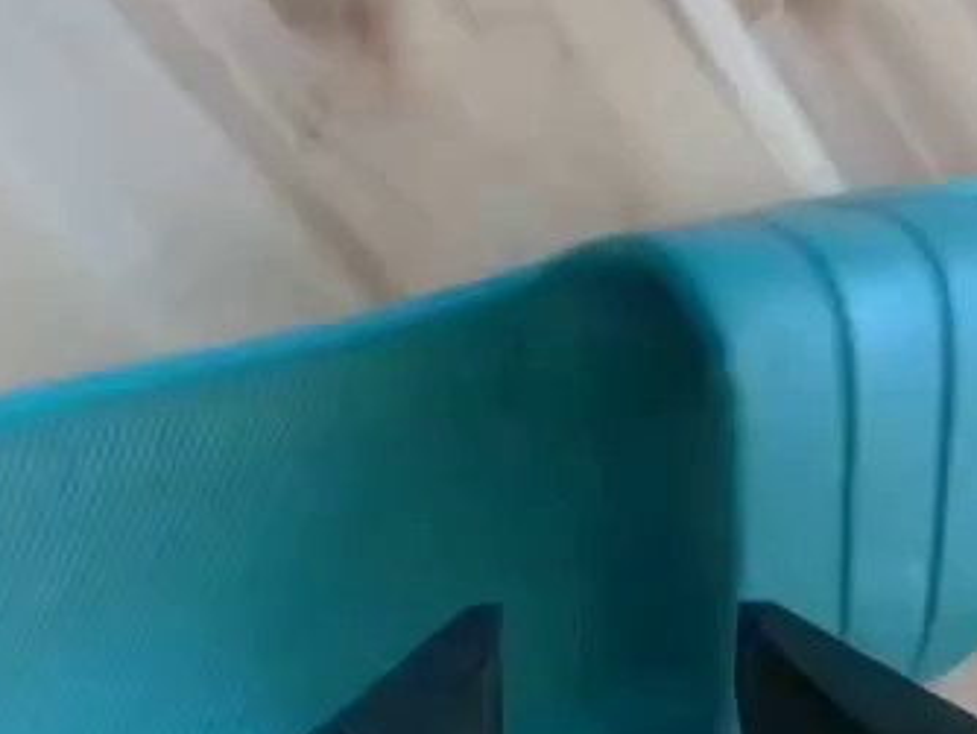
Q: Tell me how much farther the gripper must advance to line up with the strap at x=911, y=390.
A: Close to 2.0 in.
Q: Give the vertical distance between the gripper's pointing direction and the strap at x=911, y=390 in the hand-mounted camera view.
A: Jog 0.6 in up.
Q: Is the strap at x=911, y=390 left or right of the robot hand?
A: Right for the strap at x=911, y=390.
